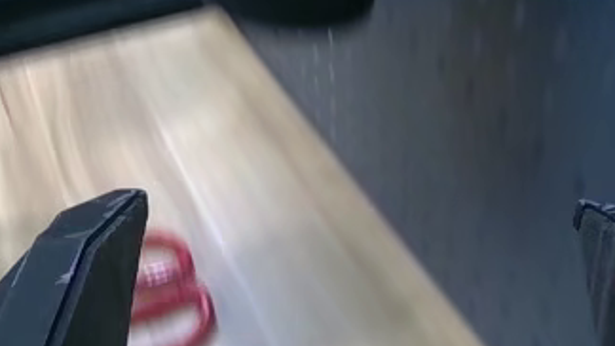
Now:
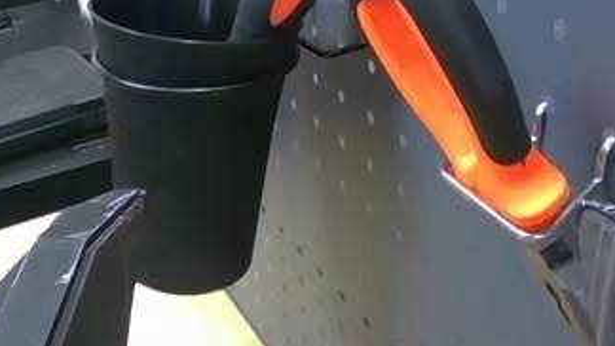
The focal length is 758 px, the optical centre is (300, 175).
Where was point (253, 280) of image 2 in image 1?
[344, 98]
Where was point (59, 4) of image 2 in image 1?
out of view
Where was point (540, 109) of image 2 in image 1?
out of view
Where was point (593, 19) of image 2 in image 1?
out of view
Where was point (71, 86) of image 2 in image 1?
out of view
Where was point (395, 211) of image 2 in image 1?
out of view
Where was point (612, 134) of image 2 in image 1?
out of view
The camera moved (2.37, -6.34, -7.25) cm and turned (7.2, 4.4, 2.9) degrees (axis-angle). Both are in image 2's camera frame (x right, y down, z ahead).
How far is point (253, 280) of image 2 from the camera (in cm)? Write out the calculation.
In image 1: (344, 98)
Lens distortion: small
Without the rotation = (344, 98) rotated by (-7.2, -4.4, -2.9) degrees = (284, 193)
Parallax in y = 193 − 280 = -87 px
Pixels from centre = 193 − 175 = 18 px
Depth = (focal length × move down − pixels from centre × move ahead) ÷ parallax = (758 × (-6.34) − 18 × (-7.25)) ÷ (-87) = (-4805.72 − (-130.5)) ÷ (-87) = -4675.22 ÷ (-87) = 53.7 cm
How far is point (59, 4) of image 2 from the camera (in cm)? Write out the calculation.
In image 1: out of view, so can't triangulate
Estimated depth ≈ 143.8 cm
